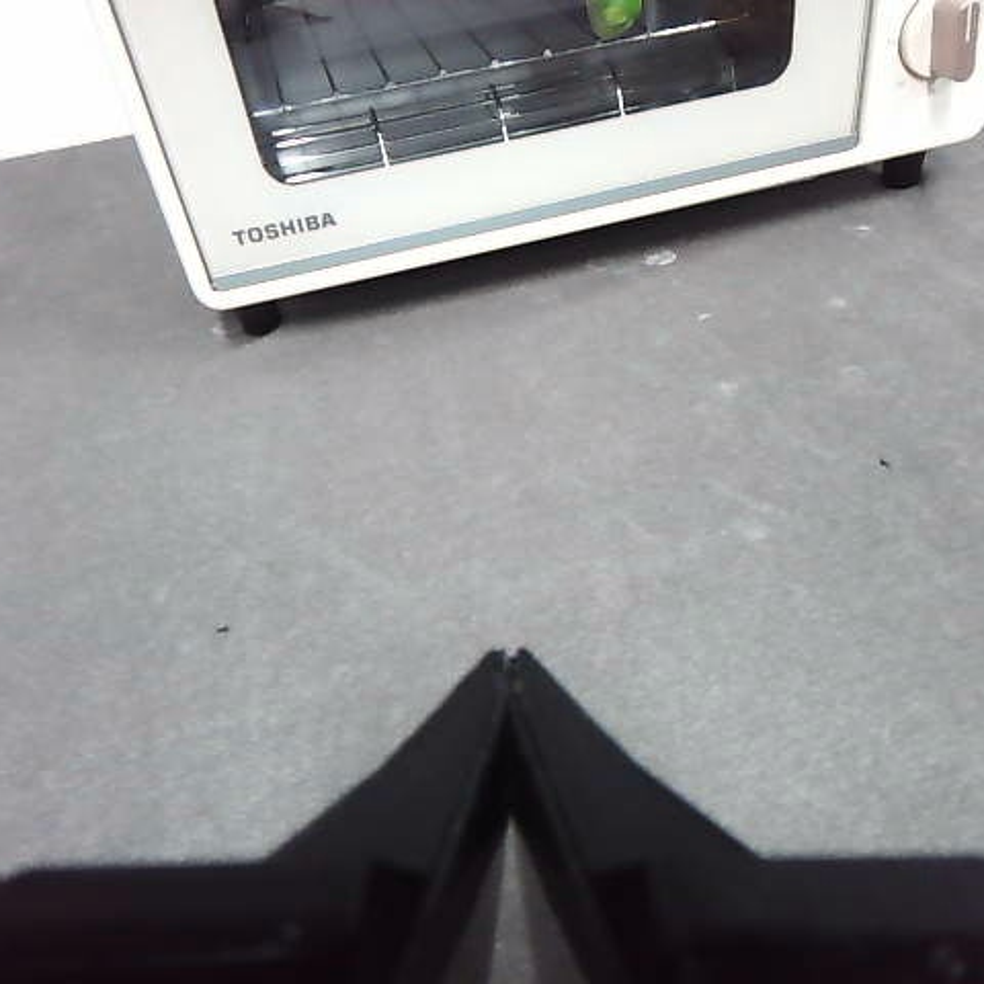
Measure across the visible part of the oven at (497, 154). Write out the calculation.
Actual span ≈ 34.1 cm
Opposite edges: (142, 154), (917, 154)
Apparent span = 917 - 142 = 775 px
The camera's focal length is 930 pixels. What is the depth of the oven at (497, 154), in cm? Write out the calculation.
Distance from the camera = focal length * actual span / apparent span = 930 * 34.1 / 775 = 40.9 cm
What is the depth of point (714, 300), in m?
0.398
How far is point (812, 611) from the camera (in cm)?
26.4
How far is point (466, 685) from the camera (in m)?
0.116
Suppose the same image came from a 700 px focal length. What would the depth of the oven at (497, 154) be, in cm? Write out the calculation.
Distance from the camera = focal length * actual span / apparent span = 700 * 34.1 / 775 = 30.8 cm
